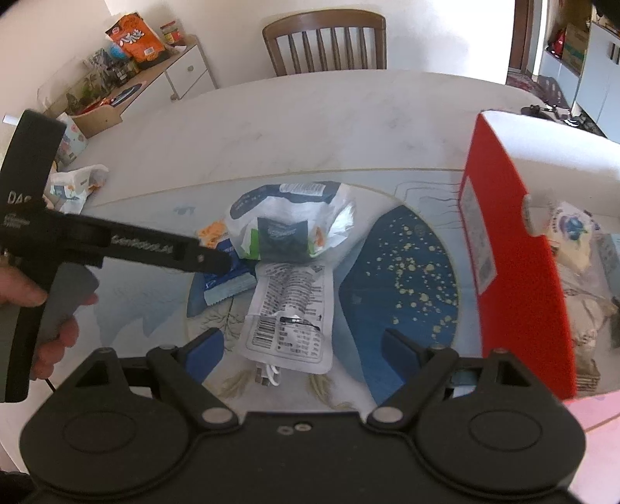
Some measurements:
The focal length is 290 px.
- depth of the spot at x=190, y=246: 15.5 centimeters
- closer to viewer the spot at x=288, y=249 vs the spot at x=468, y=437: the spot at x=468, y=437
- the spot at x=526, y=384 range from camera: 5.9 centimeters
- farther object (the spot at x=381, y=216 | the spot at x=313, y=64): the spot at x=313, y=64
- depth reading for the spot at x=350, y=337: 22.1 centimeters
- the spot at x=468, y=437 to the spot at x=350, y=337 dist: 18.0 centimeters
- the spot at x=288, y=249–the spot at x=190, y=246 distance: 10.4 centimeters
